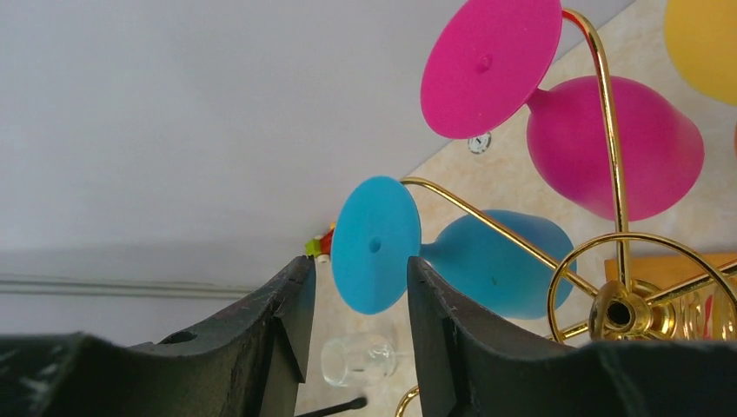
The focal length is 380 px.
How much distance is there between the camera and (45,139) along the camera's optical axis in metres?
0.477

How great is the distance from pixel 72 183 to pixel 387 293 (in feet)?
1.936

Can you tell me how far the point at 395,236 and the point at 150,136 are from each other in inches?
17.90

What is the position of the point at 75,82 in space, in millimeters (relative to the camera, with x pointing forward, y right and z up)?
(417, -330, 144)

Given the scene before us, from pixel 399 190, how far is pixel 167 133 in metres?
0.438

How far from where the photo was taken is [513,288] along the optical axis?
24.1 cm

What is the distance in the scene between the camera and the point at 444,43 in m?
0.191

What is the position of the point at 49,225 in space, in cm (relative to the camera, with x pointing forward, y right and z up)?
(63.0, -54.1, -2.4)

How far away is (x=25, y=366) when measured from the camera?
1.25 inches

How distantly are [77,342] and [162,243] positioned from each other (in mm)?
823

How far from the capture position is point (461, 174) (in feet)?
1.960

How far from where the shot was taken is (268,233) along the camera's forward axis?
0.803m

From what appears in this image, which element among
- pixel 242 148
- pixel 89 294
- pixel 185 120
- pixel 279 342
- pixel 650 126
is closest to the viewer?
pixel 279 342

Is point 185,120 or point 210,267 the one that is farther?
point 210,267

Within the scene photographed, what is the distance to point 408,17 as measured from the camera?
1.377 feet

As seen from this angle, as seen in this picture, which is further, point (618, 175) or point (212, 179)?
point (212, 179)

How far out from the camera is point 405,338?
2.056ft

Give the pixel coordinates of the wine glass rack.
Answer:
(619,314)
